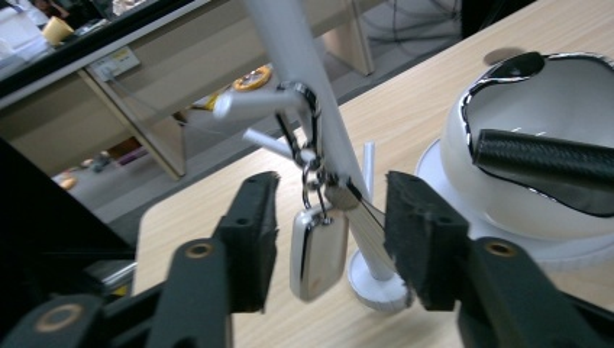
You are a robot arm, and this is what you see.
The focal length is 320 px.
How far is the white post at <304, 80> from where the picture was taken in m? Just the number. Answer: 0.13
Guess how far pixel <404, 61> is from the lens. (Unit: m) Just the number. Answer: 1.72
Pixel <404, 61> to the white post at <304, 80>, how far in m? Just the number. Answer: 1.78
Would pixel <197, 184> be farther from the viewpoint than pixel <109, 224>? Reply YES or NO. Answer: NO
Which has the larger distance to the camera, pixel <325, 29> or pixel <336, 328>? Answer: pixel <325, 29>
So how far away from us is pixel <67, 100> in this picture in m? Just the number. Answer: 1.31
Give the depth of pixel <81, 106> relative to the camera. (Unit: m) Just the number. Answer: 1.34
